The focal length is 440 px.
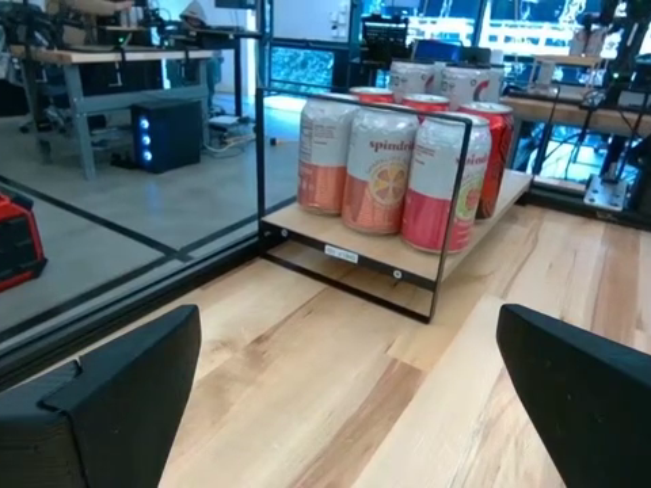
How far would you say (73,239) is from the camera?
213.9 cm

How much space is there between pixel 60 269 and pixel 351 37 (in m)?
2.611

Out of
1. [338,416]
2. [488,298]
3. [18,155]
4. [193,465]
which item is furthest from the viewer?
[18,155]

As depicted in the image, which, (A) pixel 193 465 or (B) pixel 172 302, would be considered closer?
(A) pixel 193 465

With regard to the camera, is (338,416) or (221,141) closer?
(338,416)

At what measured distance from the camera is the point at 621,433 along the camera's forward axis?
7.1 cm

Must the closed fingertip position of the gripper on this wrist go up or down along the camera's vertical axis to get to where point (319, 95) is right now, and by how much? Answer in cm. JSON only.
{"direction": "up", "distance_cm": 16.3}

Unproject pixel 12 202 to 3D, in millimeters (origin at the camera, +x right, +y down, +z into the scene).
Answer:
(-1230, -162, 1667)

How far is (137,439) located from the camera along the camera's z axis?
7.5 centimetres

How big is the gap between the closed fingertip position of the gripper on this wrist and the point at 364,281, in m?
0.331

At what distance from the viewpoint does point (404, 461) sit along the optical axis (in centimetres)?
25.4

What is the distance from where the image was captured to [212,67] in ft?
11.275

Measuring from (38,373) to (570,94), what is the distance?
2.189 m

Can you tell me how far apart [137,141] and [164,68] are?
601 mm

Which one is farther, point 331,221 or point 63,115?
point 63,115

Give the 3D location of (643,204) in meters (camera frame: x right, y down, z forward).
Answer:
(0.455, -0.057, 0.641)

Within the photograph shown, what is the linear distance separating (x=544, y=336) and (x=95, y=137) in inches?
147.79

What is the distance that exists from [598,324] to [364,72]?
334.6 cm

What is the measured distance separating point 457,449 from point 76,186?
10.152ft

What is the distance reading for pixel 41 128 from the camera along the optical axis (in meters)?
3.196

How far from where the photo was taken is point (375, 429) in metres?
0.273

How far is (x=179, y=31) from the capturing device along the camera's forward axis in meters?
3.145

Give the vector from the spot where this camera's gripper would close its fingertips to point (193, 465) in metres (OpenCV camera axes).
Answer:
(-0.080, 0.105, 0.132)

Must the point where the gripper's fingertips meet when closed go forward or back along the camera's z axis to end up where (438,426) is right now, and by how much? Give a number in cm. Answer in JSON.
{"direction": "forward", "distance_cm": 16.9}

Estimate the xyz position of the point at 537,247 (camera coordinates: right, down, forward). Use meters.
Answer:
(0.267, 0.004, 0.562)

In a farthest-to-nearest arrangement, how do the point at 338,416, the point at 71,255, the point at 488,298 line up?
the point at 71,255, the point at 488,298, the point at 338,416

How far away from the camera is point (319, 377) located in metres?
0.311
